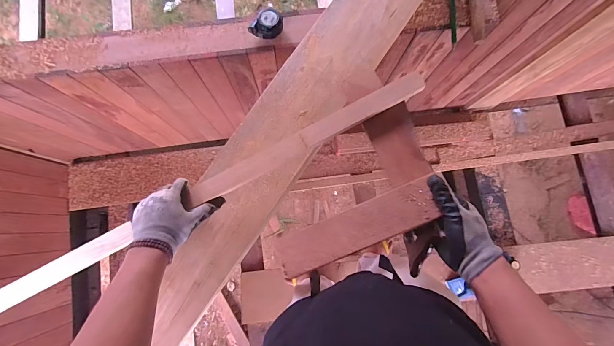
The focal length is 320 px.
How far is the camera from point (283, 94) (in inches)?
24.25

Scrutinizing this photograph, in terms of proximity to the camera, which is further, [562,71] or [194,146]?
[194,146]

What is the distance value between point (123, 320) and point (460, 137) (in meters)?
1.256

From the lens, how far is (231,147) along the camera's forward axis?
595mm

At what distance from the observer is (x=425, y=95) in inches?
45.32

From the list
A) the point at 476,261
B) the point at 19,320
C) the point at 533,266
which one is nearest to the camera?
the point at 476,261

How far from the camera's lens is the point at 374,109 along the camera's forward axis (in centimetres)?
51.7

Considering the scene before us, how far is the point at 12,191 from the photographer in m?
0.989

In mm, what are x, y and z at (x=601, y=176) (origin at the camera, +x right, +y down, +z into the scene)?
(1168, 14, 1260)

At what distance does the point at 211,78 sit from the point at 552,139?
1349mm

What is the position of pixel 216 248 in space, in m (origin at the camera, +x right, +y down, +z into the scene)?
(-0.160, 0.134, 0.564)

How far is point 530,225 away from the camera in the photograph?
2.052 meters

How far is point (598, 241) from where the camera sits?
122.0cm

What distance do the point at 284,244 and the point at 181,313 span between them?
22.2cm

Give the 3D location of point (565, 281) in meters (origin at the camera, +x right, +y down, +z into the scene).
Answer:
(0.986, 0.415, 1.215)

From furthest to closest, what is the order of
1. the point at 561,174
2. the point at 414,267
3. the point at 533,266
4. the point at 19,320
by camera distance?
the point at 561,174 → the point at 533,266 → the point at 19,320 → the point at 414,267

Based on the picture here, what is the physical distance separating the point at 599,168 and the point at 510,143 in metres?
0.350

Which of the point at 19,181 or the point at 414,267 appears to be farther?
the point at 19,181

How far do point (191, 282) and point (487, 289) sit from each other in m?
0.457

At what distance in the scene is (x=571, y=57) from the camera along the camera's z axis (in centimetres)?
94.8

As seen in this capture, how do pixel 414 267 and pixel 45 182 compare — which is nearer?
pixel 414 267

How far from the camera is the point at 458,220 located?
439 mm

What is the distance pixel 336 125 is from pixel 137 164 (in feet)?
3.387
